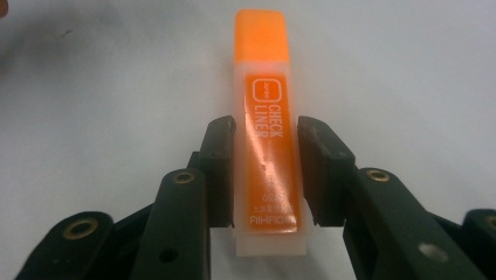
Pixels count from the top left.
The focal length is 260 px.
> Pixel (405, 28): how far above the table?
0.0 inches.
